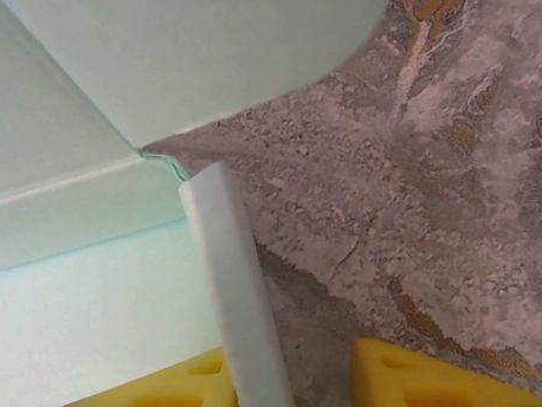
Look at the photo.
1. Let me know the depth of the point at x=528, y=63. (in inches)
About 3.7 in from the camera.
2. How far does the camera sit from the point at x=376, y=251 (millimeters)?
98 mm, roughly.
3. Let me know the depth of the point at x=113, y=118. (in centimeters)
The depth is 11.0 cm.
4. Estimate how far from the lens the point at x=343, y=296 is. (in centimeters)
Somewhere near 9.9 cm.
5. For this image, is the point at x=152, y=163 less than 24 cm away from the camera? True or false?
True
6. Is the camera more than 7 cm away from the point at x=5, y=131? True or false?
True
